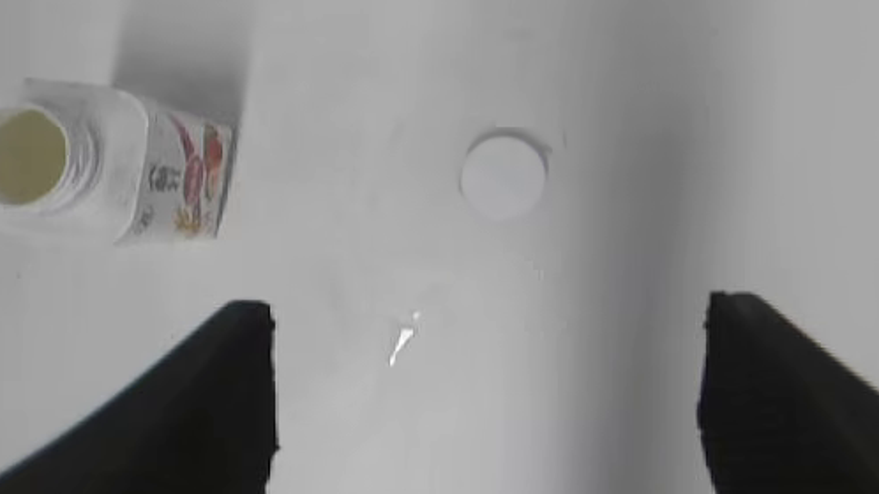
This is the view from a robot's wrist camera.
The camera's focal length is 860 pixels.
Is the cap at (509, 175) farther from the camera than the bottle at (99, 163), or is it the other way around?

The cap.

